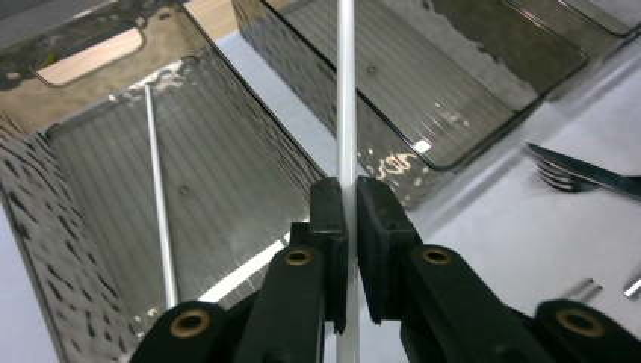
The surface at (x=307, y=198) lies at roughly 25.6 centimeters from the camera.
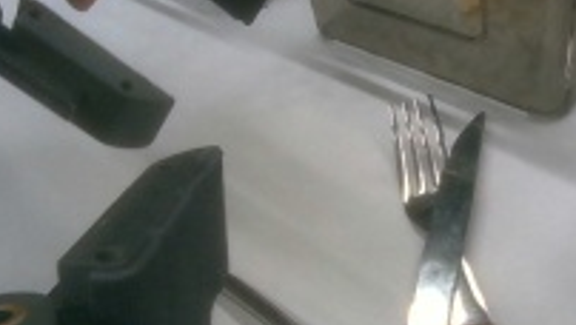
The surface at (x=92, y=275) lies at roughly 7.0 centimeters from the camera.
